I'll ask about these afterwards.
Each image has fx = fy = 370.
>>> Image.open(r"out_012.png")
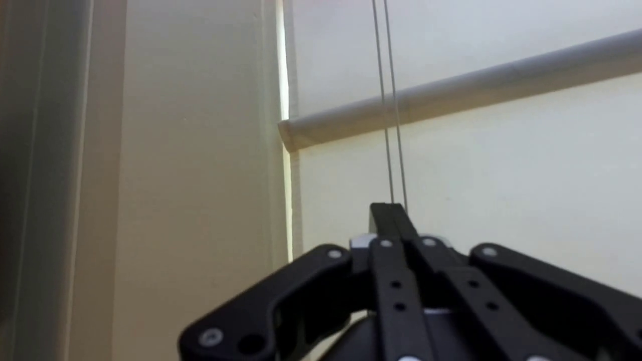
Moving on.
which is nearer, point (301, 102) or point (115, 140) point (301, 102)
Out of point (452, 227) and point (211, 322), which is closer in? point (211, 322)
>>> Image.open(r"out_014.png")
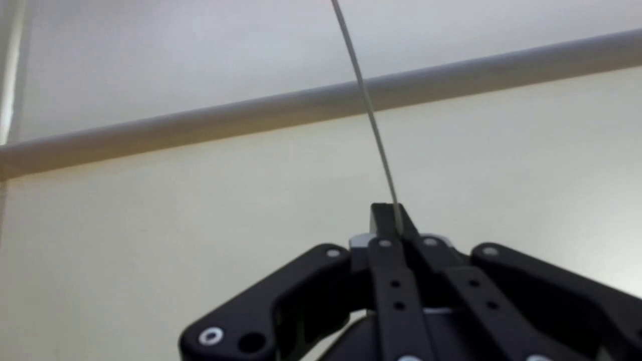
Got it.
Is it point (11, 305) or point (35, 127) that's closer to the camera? point (11, 305)
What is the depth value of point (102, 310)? 0.220 m
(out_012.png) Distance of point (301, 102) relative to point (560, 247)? 0.191 m
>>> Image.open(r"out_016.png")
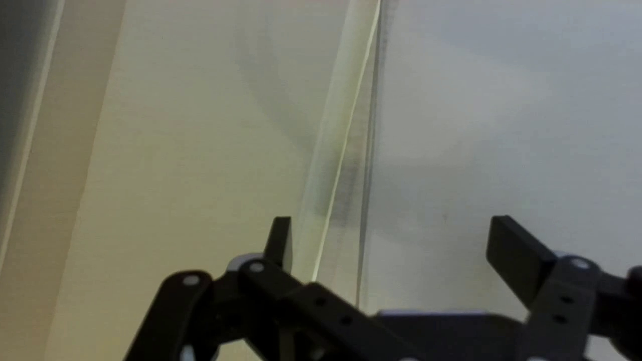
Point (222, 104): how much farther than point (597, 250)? 0.057 m
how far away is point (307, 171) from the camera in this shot 0.197 m
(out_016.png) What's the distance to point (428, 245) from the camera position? 0.177 m
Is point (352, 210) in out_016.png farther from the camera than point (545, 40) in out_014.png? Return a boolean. false
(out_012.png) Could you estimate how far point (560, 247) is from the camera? 0.192 m
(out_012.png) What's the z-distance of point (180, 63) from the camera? 0.321 m
